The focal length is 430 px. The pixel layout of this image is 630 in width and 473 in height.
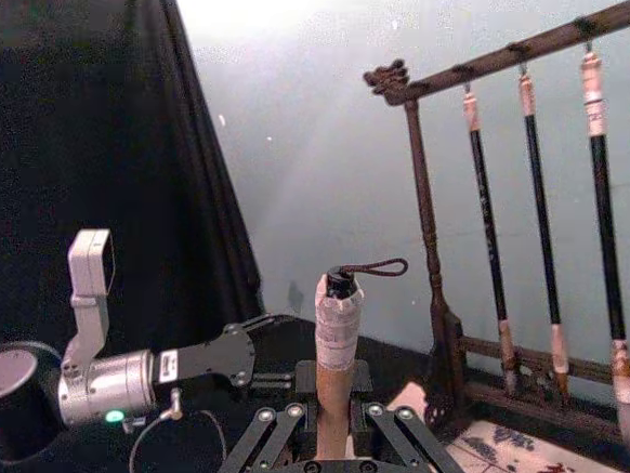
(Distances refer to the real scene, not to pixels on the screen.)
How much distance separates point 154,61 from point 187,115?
0.139 m

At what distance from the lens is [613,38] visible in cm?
34.9

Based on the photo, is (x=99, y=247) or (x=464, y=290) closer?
(x=99, y=247)

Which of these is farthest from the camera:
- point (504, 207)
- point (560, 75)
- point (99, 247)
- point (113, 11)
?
point (113, 11)

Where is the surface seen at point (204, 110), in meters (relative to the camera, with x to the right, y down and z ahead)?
(-0.254, -0.288, 0.974)

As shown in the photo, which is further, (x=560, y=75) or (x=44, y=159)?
(x=44, y=159)

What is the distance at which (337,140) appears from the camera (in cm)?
66.2

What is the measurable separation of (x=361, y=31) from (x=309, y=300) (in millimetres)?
498

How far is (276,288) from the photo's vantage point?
95.1 centimetres

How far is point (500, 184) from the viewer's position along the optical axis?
462mm

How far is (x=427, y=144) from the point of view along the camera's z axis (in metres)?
0.527

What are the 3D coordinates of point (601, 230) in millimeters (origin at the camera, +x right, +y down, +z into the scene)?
(184, -4, 273)

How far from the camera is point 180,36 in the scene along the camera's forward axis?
961 mm

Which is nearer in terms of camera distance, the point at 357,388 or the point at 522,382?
the point at 357,388

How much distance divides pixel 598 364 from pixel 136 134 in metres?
0.912

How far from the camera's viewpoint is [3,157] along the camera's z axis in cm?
80.7

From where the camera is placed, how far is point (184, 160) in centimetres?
96.7

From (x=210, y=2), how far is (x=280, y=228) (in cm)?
47.8

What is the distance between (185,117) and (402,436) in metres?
0.946

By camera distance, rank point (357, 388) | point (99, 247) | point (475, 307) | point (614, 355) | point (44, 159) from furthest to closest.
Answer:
point (44, 159) > point (475, 307) > point (99, 247) > point (614, 355) > point (357, 388)

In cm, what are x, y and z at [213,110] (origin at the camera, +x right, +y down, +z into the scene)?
(-22.9, -28.5, 96.3)

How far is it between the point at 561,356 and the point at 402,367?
0.304 m

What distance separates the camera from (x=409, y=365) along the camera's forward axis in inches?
23.44
